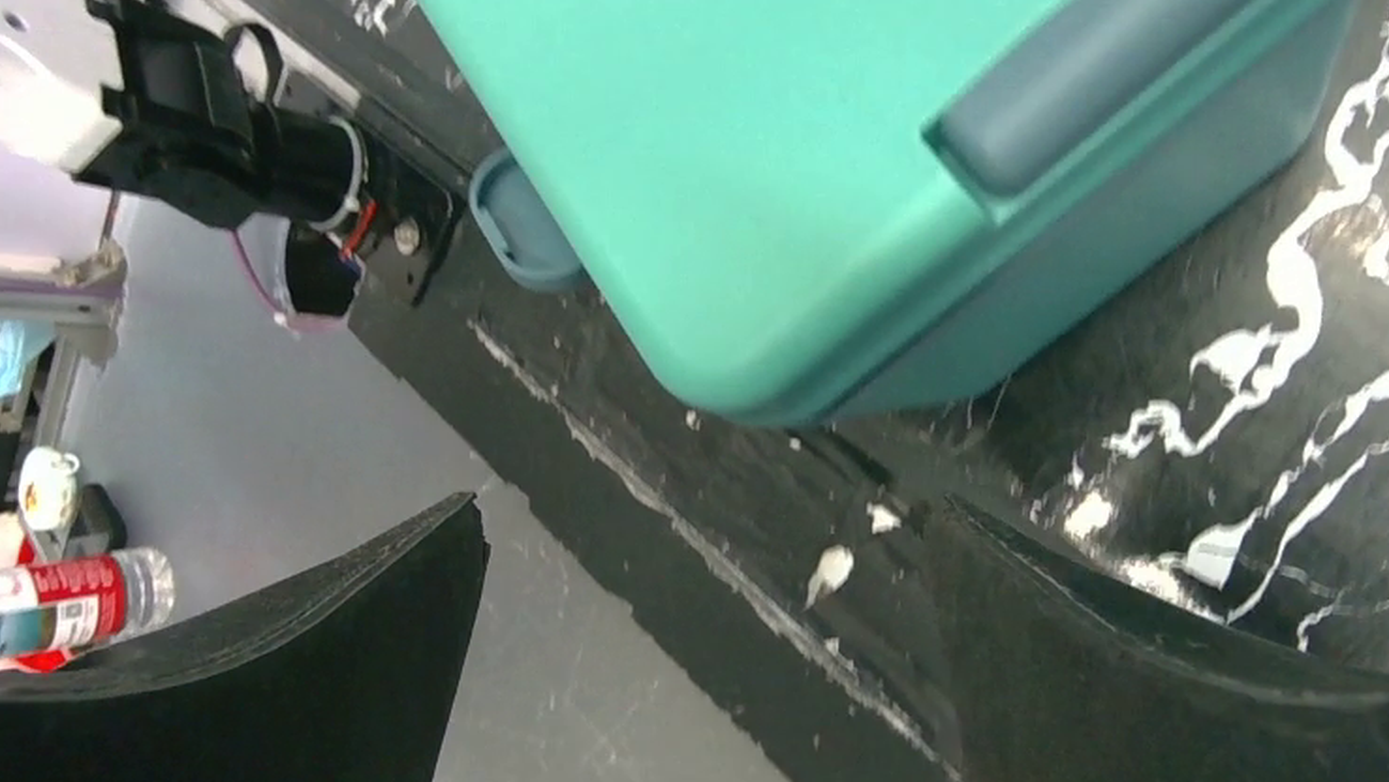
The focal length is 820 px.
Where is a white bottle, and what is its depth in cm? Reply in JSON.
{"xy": [32, 609], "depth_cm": 55.0}
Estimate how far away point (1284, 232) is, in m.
0.240
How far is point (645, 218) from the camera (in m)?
0.164
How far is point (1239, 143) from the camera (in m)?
0.192
